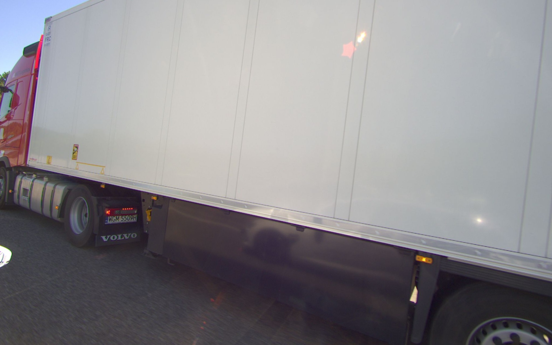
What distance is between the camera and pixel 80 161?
15.0 feet

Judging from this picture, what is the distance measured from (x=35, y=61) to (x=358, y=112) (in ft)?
24.5

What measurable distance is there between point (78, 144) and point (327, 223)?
14.7ft

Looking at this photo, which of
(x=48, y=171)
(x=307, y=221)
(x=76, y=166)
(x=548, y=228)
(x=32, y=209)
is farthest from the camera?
(x=32, y=209)

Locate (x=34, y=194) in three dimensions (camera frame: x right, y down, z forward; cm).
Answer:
(-489, 28, 571)

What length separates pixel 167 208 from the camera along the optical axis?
4.19 meters

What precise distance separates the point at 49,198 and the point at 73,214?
0.95 meters

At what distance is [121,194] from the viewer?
5302 millimetres

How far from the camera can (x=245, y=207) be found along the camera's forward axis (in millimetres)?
2820

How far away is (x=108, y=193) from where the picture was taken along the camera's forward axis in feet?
15.4

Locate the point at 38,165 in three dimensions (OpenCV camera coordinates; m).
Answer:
(-4.74, -0.28, 5.63)

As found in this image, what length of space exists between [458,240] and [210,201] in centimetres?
226

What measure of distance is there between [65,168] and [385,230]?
5.18 meters

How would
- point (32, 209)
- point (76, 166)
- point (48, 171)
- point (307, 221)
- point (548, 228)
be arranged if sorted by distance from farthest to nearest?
point (32, 209), point (48, 171), point (76, 166), point (307, 221), point (548, 228)

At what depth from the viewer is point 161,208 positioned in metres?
3.99

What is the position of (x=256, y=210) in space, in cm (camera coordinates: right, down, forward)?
(-20, 28, 273)

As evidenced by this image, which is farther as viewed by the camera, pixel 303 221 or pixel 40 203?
pixel 40 203

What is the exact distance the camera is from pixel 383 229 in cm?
215

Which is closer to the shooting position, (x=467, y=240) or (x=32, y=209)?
(x=467, y=240)

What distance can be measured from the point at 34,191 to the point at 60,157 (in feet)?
4.64

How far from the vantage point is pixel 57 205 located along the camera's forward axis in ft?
16.7

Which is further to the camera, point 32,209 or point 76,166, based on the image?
point 32,209

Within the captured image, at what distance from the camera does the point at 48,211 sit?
205 inches
